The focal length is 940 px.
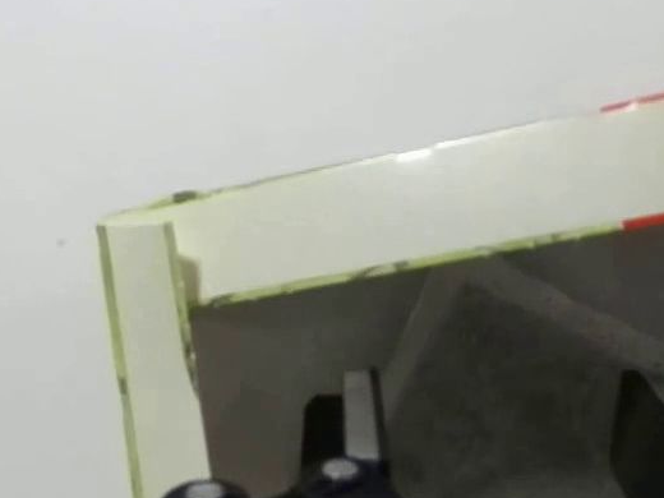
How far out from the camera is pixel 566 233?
140 millimetres

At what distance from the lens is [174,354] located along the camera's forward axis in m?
0.158

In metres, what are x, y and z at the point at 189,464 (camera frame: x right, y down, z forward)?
(-0.024, 0.037, 0.156)

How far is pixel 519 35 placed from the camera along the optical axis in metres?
0.271

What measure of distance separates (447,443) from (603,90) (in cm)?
12.4

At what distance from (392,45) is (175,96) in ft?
0.232

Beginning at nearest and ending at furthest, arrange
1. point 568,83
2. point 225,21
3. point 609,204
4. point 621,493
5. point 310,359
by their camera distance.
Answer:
point 609,204, point 621,493, point 310,359, point 568,83, point 225,21

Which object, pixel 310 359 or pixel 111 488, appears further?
pixel 111 488

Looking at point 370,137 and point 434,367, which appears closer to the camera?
point 434,367

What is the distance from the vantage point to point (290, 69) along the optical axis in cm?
28.9

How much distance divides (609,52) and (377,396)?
15.6 cm

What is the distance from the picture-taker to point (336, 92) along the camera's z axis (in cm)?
28.5

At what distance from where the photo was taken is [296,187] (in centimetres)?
15.6

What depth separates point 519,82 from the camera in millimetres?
271

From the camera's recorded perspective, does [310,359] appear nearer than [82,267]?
Yes

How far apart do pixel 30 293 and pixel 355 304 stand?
15.1cm

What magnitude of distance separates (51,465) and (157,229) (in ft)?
0.582

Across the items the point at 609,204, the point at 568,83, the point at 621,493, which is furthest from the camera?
the point at 568,83

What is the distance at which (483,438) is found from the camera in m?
0.188

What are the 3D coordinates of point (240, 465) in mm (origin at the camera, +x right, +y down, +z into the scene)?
(-17, 40, 171)

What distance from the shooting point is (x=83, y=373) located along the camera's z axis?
30.5cm

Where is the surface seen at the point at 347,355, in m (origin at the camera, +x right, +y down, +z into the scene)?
(0.004, 0.024, 0.203)

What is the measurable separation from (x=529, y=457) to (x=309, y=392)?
4.8 cm
